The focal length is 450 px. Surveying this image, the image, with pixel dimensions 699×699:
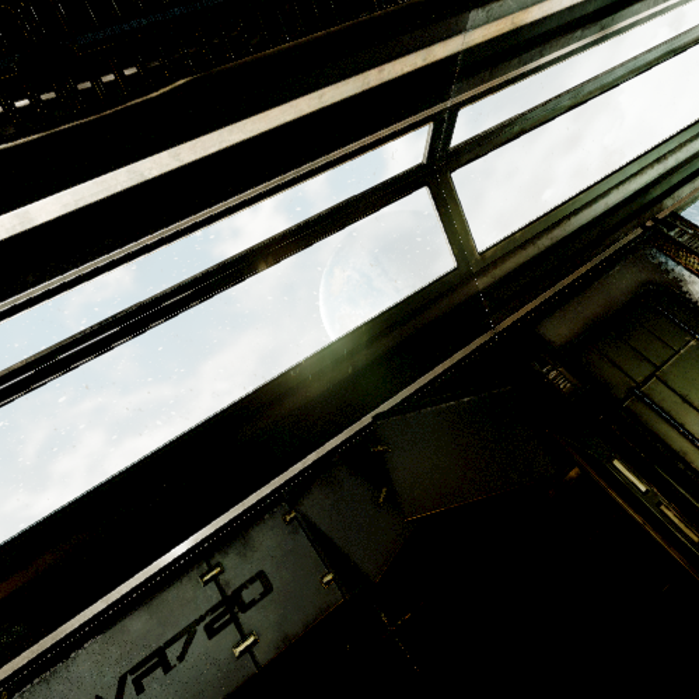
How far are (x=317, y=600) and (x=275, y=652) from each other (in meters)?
0.30

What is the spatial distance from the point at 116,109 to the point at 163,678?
8.35ft

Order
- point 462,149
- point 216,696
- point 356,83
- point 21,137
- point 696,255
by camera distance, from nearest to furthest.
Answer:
point 21,137 < point 356,83 < point 216,696 < point 462,149 < point 696,255

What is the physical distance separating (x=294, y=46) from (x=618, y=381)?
9.43 ft

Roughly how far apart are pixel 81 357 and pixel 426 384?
6.70ft

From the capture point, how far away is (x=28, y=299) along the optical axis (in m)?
1.73

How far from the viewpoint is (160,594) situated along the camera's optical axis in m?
2.41

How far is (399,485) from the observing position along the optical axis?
269cm

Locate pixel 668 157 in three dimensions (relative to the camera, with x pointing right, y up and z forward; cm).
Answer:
(267, 163, 382)

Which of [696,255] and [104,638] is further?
[696,255]

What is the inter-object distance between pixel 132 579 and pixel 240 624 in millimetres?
613

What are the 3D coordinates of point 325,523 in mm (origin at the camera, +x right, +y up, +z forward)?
(-143, -969, 2606)

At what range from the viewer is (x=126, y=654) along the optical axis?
7.49ft

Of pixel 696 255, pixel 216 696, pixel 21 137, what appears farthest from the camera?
pixel 696 255

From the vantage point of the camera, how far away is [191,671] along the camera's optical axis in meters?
2.27

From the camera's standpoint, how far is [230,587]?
244 cm

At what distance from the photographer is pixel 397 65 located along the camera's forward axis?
79.4 inches

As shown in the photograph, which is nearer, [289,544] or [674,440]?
[289,544]

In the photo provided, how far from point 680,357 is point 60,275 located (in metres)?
3.81

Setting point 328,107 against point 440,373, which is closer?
point 328,107

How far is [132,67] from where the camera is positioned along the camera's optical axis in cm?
147

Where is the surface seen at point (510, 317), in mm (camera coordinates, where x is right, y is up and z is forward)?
(1150, 246, 3291)

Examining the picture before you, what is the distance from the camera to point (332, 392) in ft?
9.01
